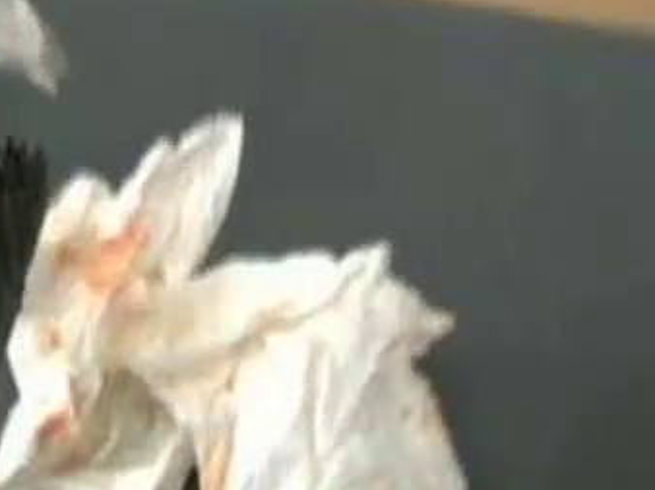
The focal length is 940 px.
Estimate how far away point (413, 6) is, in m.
0.293
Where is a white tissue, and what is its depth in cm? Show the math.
Position in the image: (262, 372)
Edges: (0, 441), (448, 441)
Span in pixels = 448 − 0 = 448 px
Physical span ≈ 7.0 cm
Distance = focal length × physical span / span in pixels = 940 × 7.0 / 448 = 14.7 cm
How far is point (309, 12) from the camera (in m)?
0.287
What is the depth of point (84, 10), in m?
0.282
